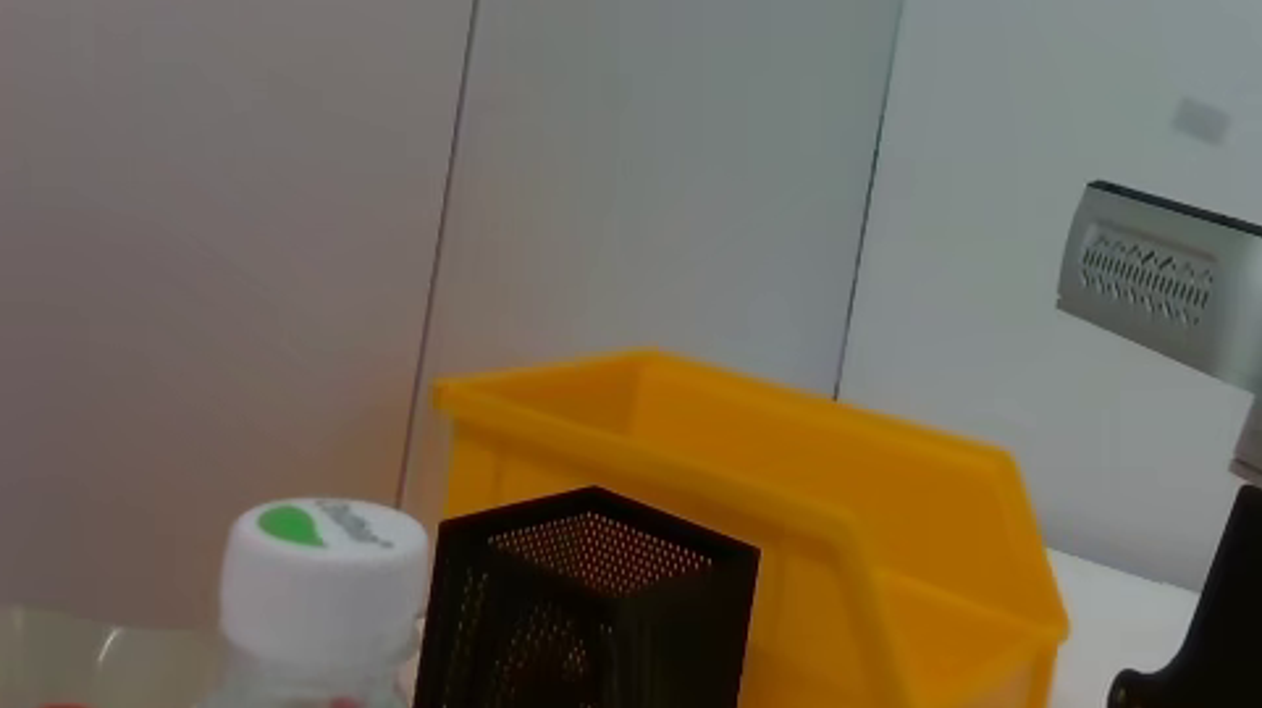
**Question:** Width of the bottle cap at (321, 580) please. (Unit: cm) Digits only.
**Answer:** 3.1

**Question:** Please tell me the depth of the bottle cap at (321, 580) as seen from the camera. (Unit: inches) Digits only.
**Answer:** 9.9

